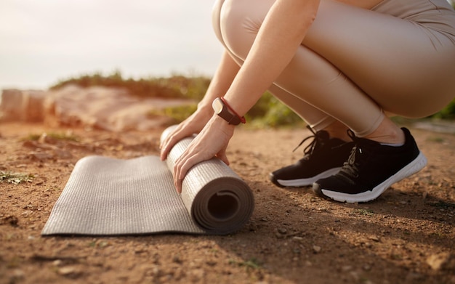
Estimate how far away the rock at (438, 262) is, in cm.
141.3
